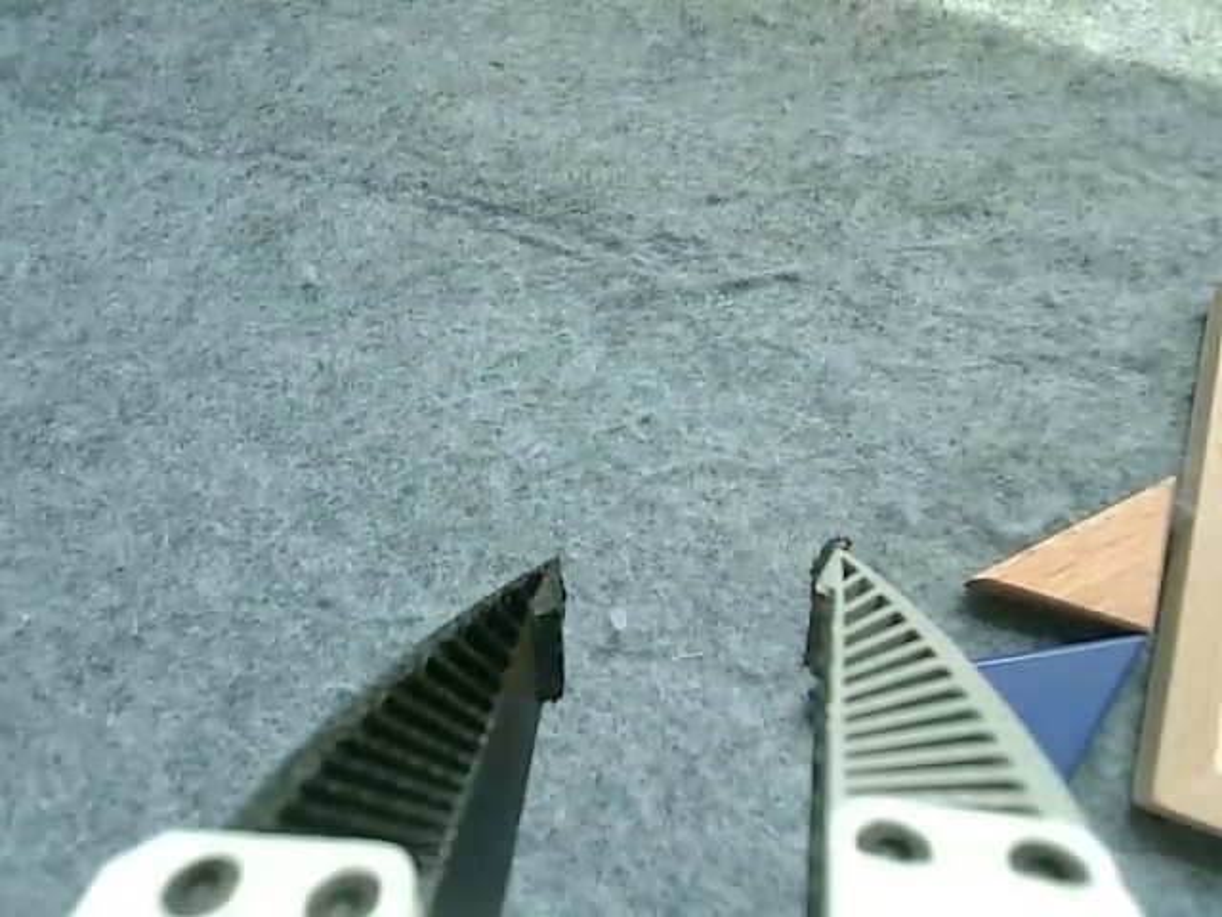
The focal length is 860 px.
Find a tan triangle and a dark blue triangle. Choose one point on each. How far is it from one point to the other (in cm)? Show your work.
Tan triangle: pixel (1089, 562), depth ≈ 17.5 cm
Dark blue triangle: pixel (1060, 690), depth ≈ 16.7 cm
Offset in the image plane ≈ 2.6 cm
Depth offset = 17.5 − 16.7 = 0.8 cm
Straight-line distance = √(offset in the image plane² + depth offset²) = √(2.6² + 0.8²) = 2.7 cm
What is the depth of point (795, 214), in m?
0.224
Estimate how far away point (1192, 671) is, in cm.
16.5
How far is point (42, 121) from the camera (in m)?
0.266
